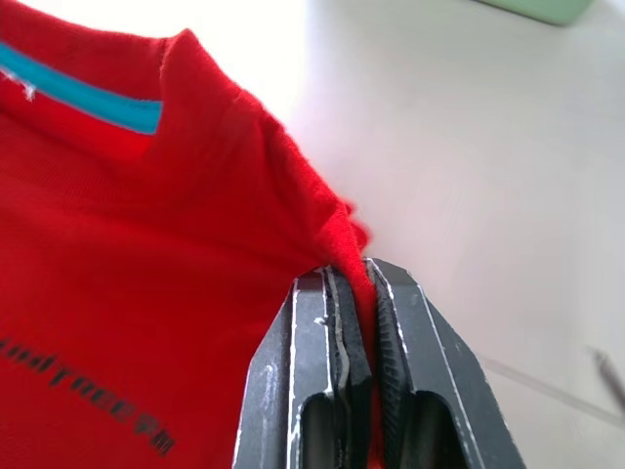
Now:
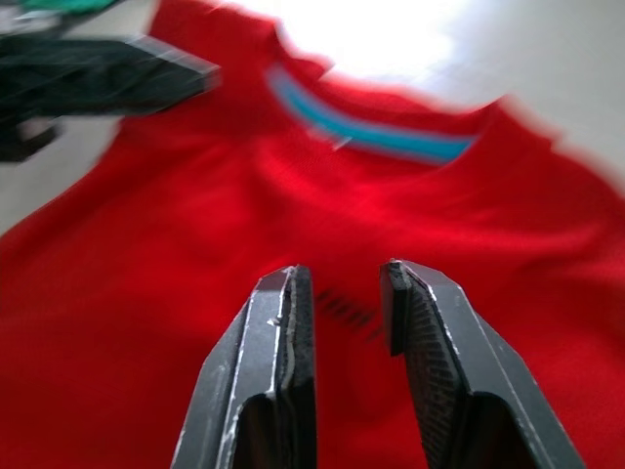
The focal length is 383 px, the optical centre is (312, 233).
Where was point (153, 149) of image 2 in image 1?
out of view
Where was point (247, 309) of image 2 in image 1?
on the gripper
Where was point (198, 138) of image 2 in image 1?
out of view
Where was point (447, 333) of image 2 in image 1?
on the gripper
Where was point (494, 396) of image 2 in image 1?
on the gripper
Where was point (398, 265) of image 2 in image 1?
on the gripper
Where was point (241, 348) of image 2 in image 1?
on the gripper
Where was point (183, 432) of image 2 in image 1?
on the gripper
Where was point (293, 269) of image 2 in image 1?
on the gripper
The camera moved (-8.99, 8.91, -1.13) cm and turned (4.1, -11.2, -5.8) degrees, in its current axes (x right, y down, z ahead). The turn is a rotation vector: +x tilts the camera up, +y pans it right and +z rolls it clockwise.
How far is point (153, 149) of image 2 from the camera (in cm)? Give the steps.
Same point in image 1: out of view, so can't triangulate
Estimated depth ≈ 18.4 cm
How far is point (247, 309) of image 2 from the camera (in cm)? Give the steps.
Same point in image 1: it moves with the camera, so can't triangulate
Estimated depth ≈ 7.2 cm
